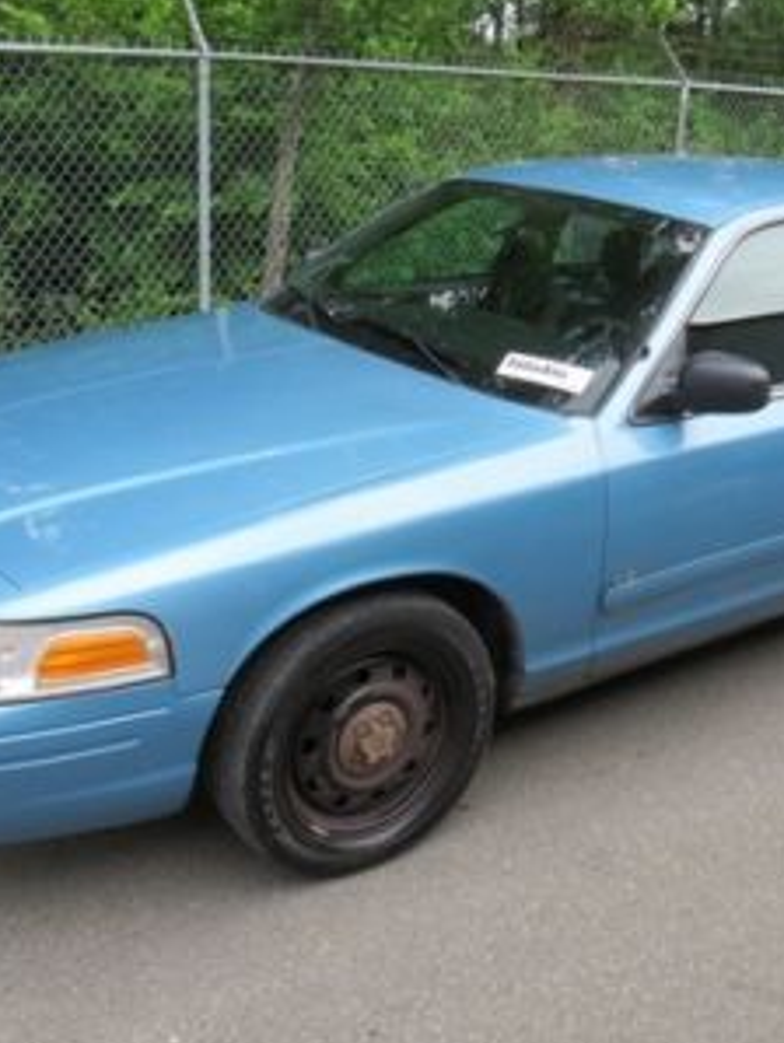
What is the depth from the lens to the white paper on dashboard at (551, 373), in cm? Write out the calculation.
Opposite edges: (498, 362), (590, 383)
Real span across the line of sight ≈ 24.0 cm
Span in the image = √((590 - 498)² + (383 - 362)²) = 94 px
Focal length ≈ 1340 px
Distance = focal length × real span / span in the image = 1340 × 24.0 / 94 = 342.1 cm
